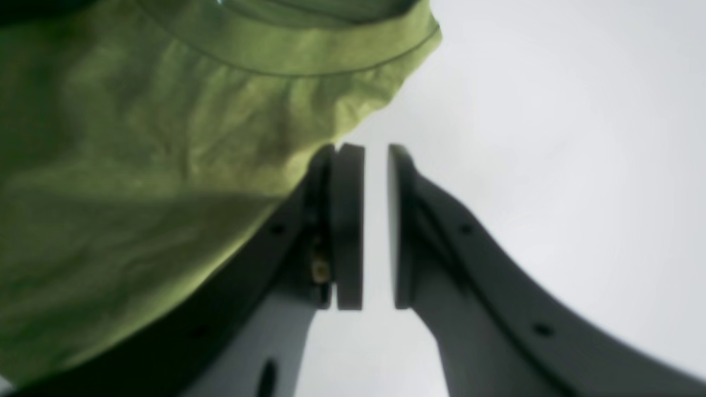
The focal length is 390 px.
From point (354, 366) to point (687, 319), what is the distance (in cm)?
21.8

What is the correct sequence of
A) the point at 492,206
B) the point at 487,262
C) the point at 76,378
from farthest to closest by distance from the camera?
1. the point at 492,206
2. the point at 487,262
3. the point at 76,378

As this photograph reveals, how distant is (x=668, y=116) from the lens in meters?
0.253

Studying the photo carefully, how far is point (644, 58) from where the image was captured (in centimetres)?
25.5

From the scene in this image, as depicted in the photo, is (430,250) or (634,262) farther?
(634,262)

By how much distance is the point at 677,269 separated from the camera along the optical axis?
0.792ft

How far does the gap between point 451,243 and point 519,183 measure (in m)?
0.176

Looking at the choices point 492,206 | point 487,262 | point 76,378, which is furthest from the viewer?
point 492,206

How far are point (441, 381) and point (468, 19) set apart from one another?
21.7cm

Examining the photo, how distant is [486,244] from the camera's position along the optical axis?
7.7 centimetres

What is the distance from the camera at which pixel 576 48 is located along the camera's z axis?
0.815 feet

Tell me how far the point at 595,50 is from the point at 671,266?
0.497ft

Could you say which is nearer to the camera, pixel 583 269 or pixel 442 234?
pixel 442 234

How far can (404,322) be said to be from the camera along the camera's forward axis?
0.212 m

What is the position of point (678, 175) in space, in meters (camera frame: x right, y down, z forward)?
(0.221, -0.016, 0.250)

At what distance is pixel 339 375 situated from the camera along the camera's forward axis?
0.205 metres

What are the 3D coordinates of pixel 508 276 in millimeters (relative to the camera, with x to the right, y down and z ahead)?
(28, 14, 68)

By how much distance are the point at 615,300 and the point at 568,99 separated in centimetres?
13.0

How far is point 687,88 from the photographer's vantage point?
25.8cm

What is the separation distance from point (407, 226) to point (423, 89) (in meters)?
0.159

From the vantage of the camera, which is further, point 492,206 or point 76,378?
point 492,206

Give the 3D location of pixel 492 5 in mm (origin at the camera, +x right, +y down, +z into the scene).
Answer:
(90, -125, 243)

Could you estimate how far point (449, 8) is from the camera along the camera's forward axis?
0.238m
